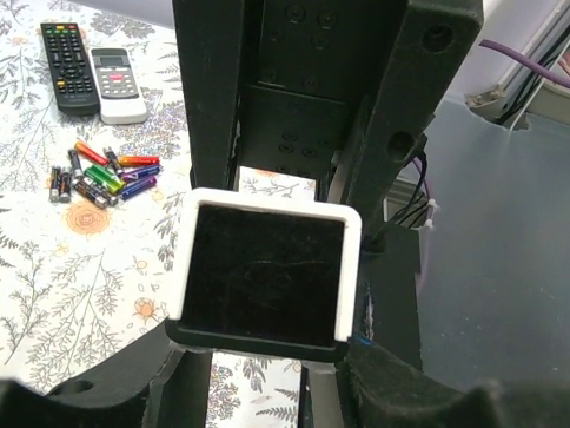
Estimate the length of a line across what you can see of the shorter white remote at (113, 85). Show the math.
True size ~ 4.9 cm
Edge pixels: (96, 89), (136, 82)
Size in pixels = sqrt((136 - 96)**2 + (89 - 82)**2) = 41 px
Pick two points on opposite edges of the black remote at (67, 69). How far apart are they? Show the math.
True size ~ 4.5 cm
Edge pixels: (51, 73), (88, 64)
Size in pixels = sqrt((88 - 51)**2 + (73 - 64)**2) = 38 px
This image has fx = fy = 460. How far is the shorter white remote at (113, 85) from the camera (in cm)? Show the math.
Depth = focal length * true size / size in pixels = 460 * 4.9 / 41 = 55.0 cm
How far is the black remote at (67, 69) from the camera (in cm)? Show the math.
Depth = focal length * true size / size in pixels = 460 * 4.5 / 38 = 54.5 cm
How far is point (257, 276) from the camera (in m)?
0.082
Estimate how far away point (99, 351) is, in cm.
39.2
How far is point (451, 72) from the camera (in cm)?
13.1
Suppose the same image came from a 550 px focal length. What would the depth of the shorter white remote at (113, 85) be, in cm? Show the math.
Depth = focal length * true size / size in pixels = 550 * 4.9 / 41 = 65.7 cm
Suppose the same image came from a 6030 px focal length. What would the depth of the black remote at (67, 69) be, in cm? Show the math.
Depth = focal length * true size / size in pixels = 6030 * 4.5 / 38 = 714.1 cm
